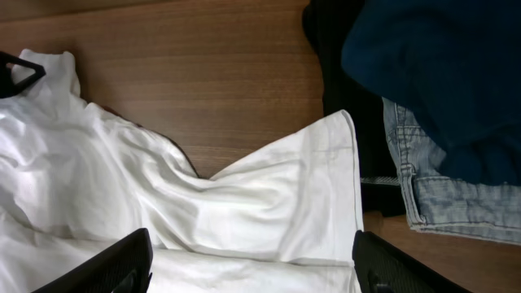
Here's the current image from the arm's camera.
> Relative to the blue garment at x=431, y=54, is the gripper on the right or the left in this photo?
left
> Should the gripper translate right or left in the image frame to decrease separation from the black garment at x=330, y=15?
right
> Should the gripper move up or down in the image if it needs to get closer to the blue garment at x=431, y=54?
up
> To reach where the black garment at x=330, y=15 sits, must the blue garment at x=431, y=54 move closer to the camera or farther from the camera?
farther
> Which vertical direction in the image leads the gripper away from the black garment at x=330, y=15?
down
